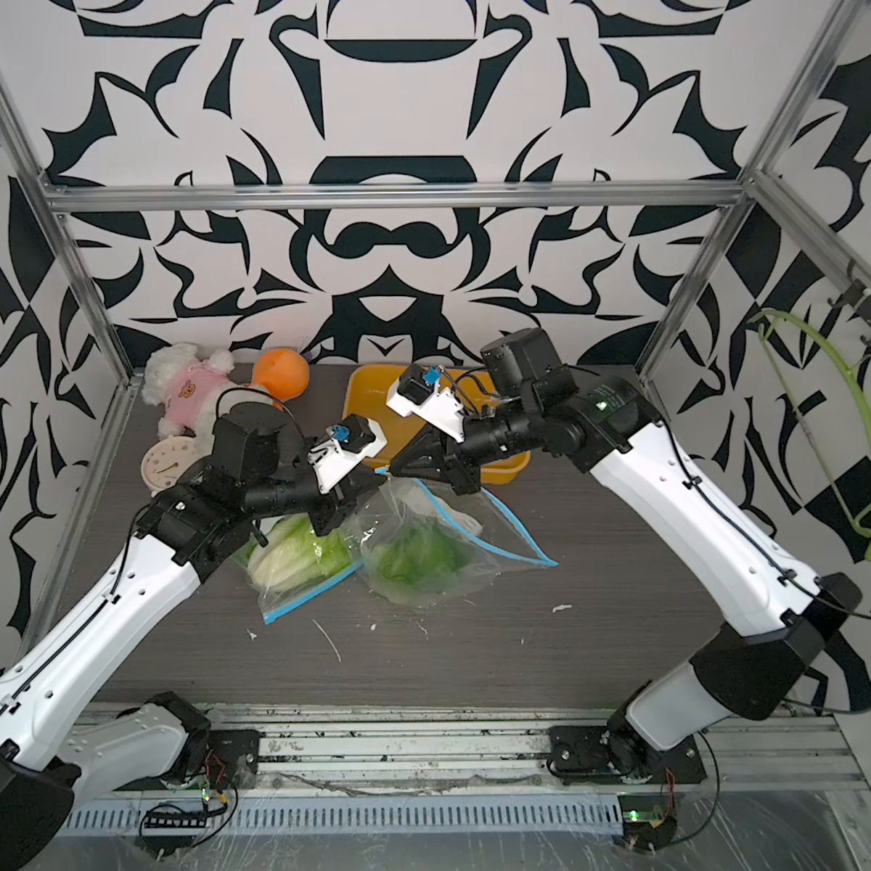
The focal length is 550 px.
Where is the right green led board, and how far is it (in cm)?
(645, 818), 71.2 cm
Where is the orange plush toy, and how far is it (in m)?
(283, 372), 1.122 m
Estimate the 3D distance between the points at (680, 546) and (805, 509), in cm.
54.6
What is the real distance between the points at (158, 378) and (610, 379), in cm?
85.7
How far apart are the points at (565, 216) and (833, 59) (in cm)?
40.0
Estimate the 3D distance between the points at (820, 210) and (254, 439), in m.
0.911
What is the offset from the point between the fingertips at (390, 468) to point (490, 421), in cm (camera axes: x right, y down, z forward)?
10.2, -5.6, -7.9
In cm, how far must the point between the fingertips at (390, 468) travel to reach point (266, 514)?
16.3
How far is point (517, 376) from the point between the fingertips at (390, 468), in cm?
19.4
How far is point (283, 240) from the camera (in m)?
1.032
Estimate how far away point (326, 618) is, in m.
0.875
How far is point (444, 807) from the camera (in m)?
0.718
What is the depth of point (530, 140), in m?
0.902
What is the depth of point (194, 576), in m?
0.492
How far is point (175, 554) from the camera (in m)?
0.479
